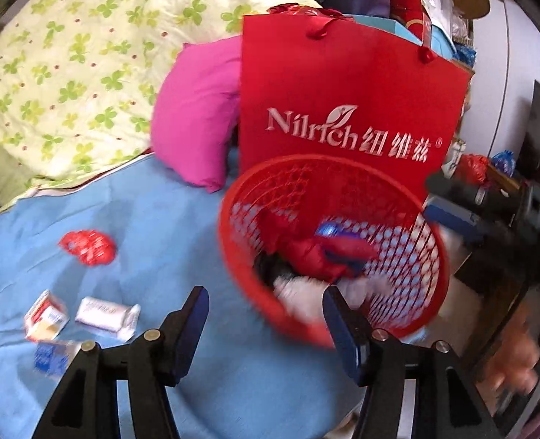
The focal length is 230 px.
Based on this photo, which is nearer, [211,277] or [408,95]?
[408,95]

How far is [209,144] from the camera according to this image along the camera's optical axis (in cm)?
43.2

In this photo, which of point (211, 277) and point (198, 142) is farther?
point (198, 142)

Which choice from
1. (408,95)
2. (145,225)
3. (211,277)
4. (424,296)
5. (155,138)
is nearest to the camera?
(424,296)

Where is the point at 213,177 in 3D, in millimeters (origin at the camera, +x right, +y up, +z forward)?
(-119, 91, 469)

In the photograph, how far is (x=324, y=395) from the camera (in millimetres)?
199

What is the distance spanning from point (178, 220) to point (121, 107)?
67.5cm

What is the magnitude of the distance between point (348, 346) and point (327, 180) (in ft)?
0.840

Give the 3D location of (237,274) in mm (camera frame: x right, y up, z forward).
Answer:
(-23, -39, 156)

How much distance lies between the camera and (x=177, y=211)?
1.357 feet

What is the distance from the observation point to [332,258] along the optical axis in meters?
0.252

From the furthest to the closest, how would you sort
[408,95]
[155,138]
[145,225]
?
[155,138] → [145,225] → [408,95]

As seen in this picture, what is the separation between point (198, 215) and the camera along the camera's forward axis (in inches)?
16.08

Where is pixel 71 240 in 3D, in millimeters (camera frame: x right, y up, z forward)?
(-333, -29, 273)

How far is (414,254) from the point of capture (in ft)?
0.767

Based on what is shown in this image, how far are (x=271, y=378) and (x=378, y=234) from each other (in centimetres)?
23.5

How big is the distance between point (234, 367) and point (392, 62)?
39.7 centimetres

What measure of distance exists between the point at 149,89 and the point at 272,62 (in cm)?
72.0

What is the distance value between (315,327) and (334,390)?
0.509ft

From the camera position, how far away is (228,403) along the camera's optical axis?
18.2cm

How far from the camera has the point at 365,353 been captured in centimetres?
6.4

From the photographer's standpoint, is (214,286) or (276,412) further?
(214,286)

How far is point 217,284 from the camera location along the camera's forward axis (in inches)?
11.81
